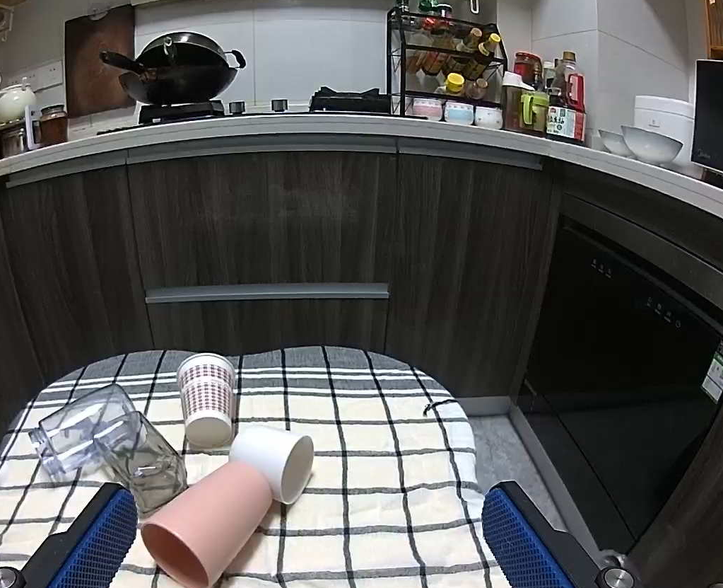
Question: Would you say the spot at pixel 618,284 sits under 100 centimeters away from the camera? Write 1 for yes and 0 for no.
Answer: 1

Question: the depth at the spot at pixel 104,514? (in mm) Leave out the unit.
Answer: 79

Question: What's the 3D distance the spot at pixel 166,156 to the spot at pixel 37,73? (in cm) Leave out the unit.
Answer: 95

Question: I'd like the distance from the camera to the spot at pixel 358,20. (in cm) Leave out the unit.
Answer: 128

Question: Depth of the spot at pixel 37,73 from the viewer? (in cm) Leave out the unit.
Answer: 112

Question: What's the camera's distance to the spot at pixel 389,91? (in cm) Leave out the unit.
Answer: 137

